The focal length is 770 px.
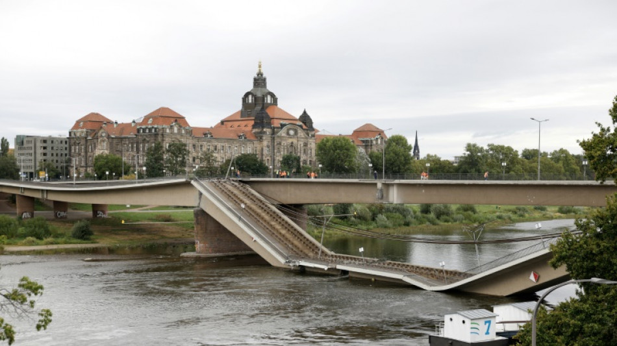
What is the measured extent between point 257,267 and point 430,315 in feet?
86.3

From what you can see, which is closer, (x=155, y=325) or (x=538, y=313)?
(x=538, y=313)

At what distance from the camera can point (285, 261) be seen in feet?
222

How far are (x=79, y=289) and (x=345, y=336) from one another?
2454 cm

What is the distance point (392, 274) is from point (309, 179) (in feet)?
69.1

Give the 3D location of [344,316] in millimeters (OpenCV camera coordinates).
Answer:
(2212, 8810, 47344)

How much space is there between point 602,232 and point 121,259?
55.7m

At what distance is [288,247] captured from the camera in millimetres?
71125

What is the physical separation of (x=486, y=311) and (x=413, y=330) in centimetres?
464

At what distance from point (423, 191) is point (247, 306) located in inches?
903

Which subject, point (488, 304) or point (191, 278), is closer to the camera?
point (488, 304)

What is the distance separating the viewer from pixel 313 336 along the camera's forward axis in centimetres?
4219

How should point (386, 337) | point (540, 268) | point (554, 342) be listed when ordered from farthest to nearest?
point (540, 268) > point (386, 337) > point (554, 342)

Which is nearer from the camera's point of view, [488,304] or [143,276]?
[488,304]

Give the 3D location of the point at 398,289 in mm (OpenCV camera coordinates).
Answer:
(6589, 8563, 56500)

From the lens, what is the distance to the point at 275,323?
150 feet

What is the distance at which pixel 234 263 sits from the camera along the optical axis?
74.4 m

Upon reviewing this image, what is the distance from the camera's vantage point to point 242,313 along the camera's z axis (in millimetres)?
48625

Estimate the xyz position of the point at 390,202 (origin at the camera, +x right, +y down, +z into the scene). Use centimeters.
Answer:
(748, 272, 7025)

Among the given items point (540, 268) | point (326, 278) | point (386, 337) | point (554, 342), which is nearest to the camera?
point (554, 342)

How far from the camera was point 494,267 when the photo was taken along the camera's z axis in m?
51.4

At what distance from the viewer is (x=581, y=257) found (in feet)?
102

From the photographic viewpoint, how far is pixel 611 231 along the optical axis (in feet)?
102
